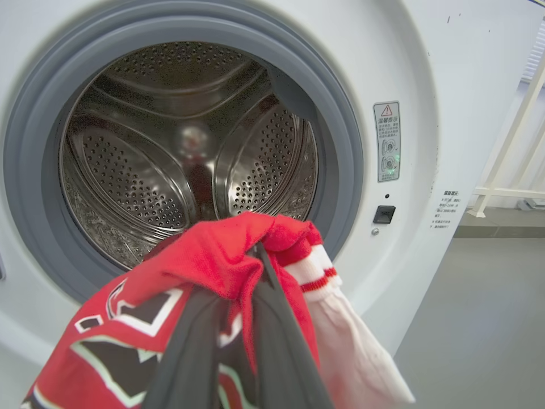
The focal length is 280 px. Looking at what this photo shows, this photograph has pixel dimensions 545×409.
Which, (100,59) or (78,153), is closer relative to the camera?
(100,59)

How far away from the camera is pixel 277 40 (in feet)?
0.703

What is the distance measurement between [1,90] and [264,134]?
1.506 ft

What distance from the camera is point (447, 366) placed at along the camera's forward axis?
69.2 cm

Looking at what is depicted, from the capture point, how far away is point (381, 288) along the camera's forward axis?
34.8 cm

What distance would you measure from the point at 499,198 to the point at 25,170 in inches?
78.21

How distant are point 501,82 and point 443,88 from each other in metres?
0.065

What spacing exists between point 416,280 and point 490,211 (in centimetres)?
155.4

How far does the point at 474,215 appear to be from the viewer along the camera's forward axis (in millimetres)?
1490

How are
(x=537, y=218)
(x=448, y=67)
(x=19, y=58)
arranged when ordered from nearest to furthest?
(x=19, y=58), (x=448, y=67), (x=537, y=218)

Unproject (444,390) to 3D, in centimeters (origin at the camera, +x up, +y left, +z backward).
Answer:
(-40.1, -37.1, -63.3)

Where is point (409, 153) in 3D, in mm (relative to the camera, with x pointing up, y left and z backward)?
(51, -137, -294)

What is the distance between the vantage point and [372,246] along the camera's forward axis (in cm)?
33.7

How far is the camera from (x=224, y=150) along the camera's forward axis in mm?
577

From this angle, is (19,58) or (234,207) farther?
(234,207)

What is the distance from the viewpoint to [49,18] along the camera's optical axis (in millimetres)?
163

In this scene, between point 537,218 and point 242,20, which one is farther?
point 537,218

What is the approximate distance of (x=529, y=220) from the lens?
5.017 ft

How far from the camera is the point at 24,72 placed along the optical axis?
0.172 metres

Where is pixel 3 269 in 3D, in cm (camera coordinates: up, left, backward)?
(-5.9, 23.9, -22.2)

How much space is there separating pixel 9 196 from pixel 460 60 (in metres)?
0.392

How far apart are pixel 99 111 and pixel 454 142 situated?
0.541 metres

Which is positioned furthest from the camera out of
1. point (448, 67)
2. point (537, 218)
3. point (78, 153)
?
point (537, 218)
